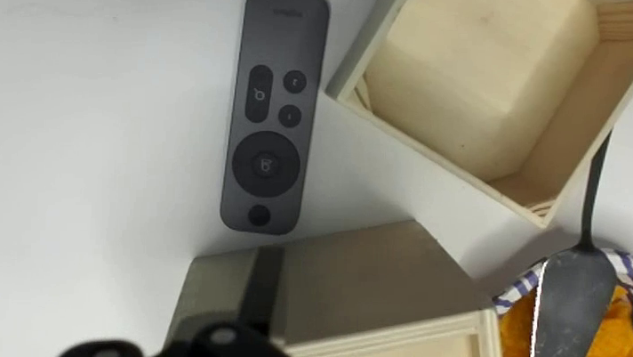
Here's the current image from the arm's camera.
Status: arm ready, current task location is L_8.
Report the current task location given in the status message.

The current task location is L_8.

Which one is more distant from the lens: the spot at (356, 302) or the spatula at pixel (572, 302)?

spatula at pixel (572, 302)

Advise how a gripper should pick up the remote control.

Grip it gently across its narrow width near the middle, closing on the sides so that no buttons get pressed.

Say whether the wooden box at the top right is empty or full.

The wooden box at the top right is empty.

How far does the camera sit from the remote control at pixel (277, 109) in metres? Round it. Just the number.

0.37

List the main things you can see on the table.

There is a dark grey remote control, two wooden boxes, a spatula with a dark handle, and some orange and striped cloth-like material.

